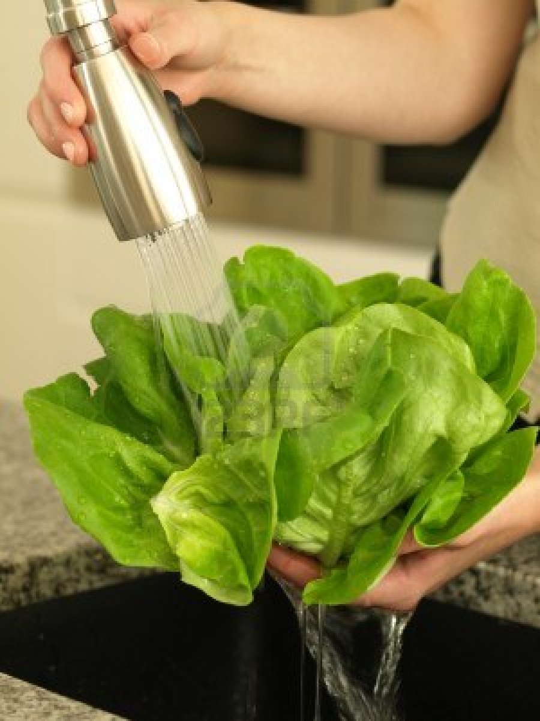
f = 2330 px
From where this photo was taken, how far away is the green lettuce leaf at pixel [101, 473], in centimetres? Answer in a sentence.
The green lettuce leaf at pixel [101, 473] appears at a camera distance of 133.0 cm.

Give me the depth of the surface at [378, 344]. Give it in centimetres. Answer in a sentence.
From the viewpoint of this photo, the surface at [378, 344] is 126.6 cm away.

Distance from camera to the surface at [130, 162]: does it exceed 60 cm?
Yes

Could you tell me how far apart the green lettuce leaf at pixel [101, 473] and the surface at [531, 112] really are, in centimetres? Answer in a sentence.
Taking depth into account, the green lettuce leaf at pixel [101, 473] and the surface at [531, 112] are 58.8 cm apart.

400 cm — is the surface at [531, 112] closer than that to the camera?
Yes

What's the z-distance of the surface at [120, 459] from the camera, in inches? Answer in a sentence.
From where the picture was taken, the surface at [120, 459] is about 52.6 in away.

